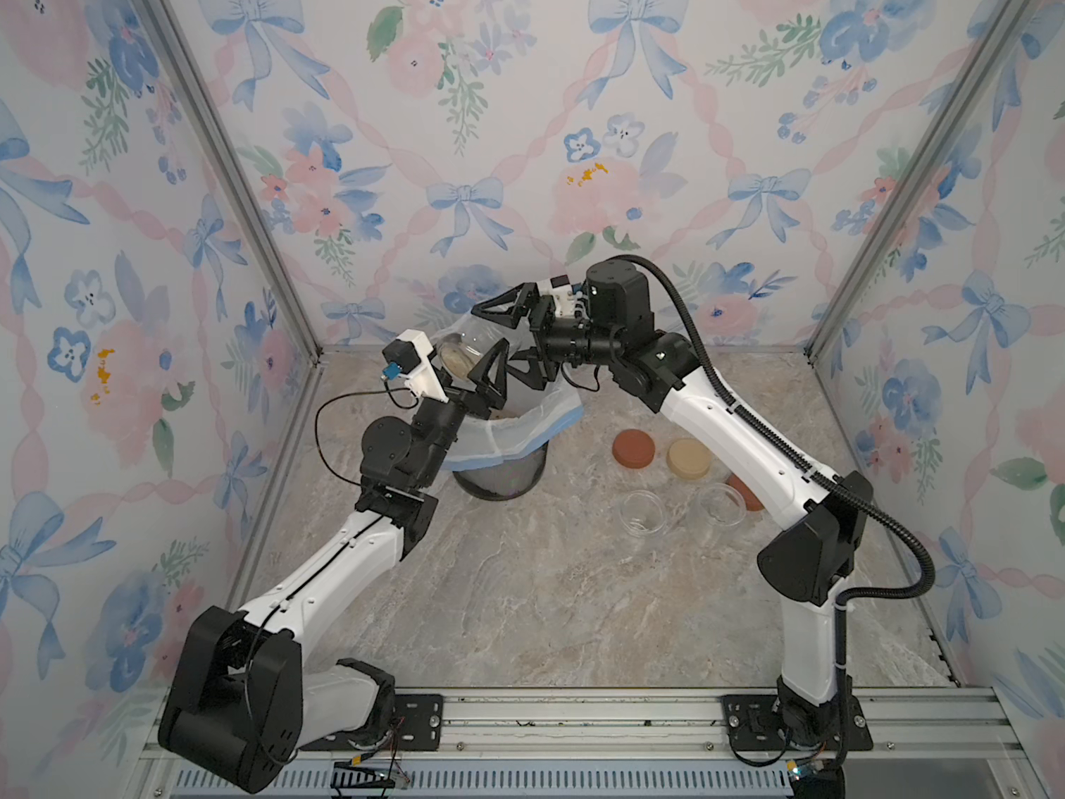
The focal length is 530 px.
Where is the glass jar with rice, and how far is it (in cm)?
(638, 511), 95.9 cm
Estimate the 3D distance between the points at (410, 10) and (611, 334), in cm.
58.6
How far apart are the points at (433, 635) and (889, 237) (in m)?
1.094
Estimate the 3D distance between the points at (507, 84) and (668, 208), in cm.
36.7
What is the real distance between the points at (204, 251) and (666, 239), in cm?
83.6
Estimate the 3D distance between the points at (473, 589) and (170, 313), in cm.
63.4
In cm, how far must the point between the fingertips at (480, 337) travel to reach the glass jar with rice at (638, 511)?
46.6
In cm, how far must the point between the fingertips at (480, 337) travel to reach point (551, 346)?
10.1
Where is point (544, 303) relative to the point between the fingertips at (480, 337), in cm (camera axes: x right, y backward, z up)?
8.4, 4.4, 3.7
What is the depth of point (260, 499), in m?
1.042
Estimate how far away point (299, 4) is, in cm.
75.4
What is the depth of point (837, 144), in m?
0.909
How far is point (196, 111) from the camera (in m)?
0.824
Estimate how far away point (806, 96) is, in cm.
84.9
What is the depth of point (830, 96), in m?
0.849
